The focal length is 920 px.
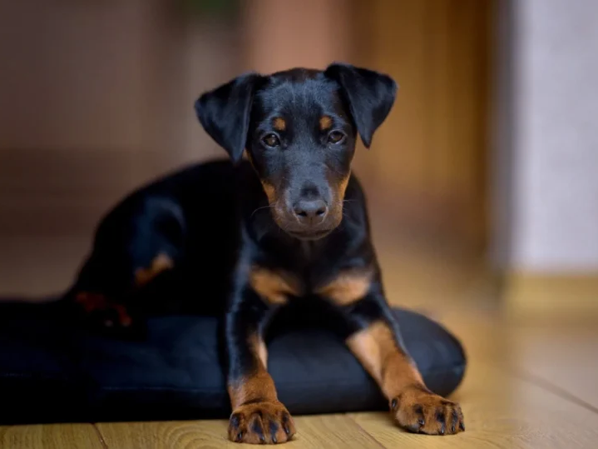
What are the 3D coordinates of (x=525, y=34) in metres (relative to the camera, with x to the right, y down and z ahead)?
(1.11, -0.93, 4.53)

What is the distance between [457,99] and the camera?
5.40 meters

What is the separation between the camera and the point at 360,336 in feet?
7.99

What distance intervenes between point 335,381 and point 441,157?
3.43 meters

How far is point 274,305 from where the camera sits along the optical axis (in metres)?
2.39

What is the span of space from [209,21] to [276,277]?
3.46m

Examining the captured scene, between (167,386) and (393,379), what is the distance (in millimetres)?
550

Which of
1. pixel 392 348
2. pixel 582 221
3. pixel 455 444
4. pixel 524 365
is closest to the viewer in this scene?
pixel 455 444

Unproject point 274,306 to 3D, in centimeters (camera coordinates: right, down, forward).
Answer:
(-6, 21, 239)

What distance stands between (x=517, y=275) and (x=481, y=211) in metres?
0.81

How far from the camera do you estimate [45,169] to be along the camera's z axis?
5.47 meters

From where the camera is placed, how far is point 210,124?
234 centimetres

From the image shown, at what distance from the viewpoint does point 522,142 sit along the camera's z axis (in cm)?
459

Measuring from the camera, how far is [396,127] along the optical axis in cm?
571

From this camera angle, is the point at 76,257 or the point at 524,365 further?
the point at 76,257

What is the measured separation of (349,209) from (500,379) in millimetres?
788

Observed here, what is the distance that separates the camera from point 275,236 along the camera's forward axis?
2.40m

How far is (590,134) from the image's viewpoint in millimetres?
4570

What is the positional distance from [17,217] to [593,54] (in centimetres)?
340

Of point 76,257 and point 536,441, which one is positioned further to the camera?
point 76,257

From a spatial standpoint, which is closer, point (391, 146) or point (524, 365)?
point (524, 365)

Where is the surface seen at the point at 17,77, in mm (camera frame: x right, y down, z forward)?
(-1665, -864, 5447)

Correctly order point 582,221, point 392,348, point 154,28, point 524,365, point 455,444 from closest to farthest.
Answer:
point 455,444
point 392,348
point 524,365
point 582,221
point 154,28
